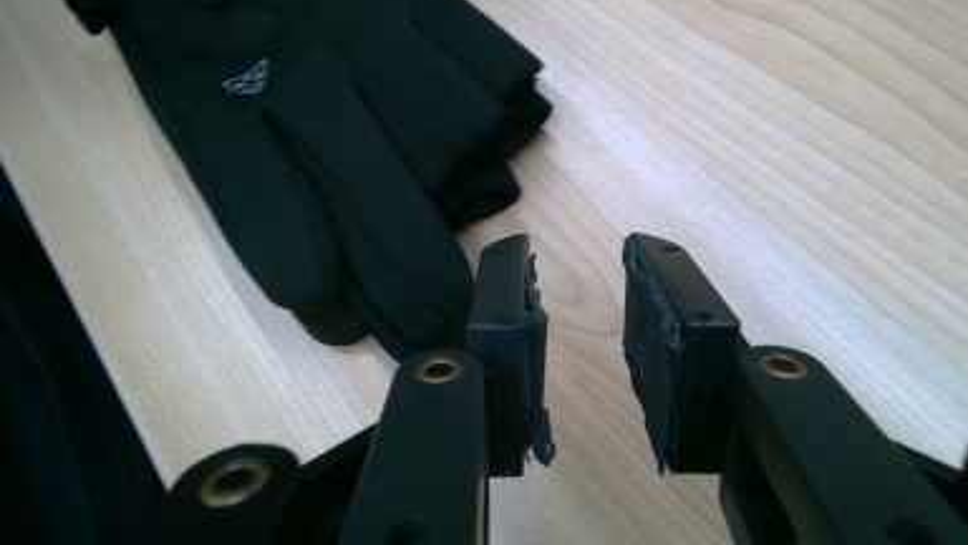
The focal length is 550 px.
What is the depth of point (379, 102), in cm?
17.0
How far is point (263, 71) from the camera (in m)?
0.171
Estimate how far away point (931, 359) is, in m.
0.142
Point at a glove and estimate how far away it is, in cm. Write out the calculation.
Location: (336, 228)
Opposite edges: (198, 185), (352, 84)
Apparent span = sqrt((352 - 198)**2 + (185 - 84)**2) = 184 px
True span ~ 5.4 cm
Distance from the camera = focal length * true span / apparent span = 550 * 5.4 / 184 = 16.1 cm
